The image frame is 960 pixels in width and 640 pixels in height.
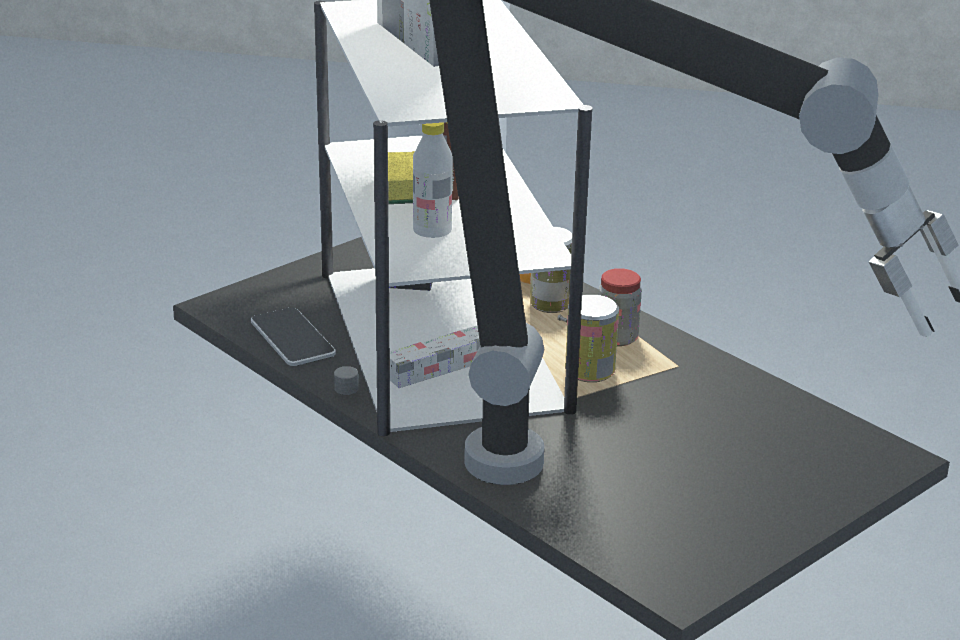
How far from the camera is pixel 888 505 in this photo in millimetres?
2240

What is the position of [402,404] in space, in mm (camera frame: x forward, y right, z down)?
(2409, -110, 120)

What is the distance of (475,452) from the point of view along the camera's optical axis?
2.253m

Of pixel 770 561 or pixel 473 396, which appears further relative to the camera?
pixel 473 396

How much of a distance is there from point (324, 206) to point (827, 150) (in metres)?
1.032

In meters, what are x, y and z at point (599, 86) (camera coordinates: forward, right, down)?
(5.641, 0.396, -0.774)

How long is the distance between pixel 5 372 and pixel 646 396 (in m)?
2.013

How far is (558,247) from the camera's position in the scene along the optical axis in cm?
234.5

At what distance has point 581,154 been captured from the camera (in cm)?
221.2

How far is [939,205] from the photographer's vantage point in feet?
15.945

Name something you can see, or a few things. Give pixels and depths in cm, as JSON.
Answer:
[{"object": "box", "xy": [433, 357], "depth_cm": 245.8}, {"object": "cylinder", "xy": [346, 380], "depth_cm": 242.9}]

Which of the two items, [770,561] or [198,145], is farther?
[198,145]

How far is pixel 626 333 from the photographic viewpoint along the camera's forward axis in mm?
2562

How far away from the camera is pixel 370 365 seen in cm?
250.3

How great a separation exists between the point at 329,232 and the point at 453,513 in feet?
3.147

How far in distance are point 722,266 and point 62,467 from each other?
1.823 metres

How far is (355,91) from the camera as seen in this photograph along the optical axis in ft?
18.247

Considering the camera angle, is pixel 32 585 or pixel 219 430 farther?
pixel 219 430
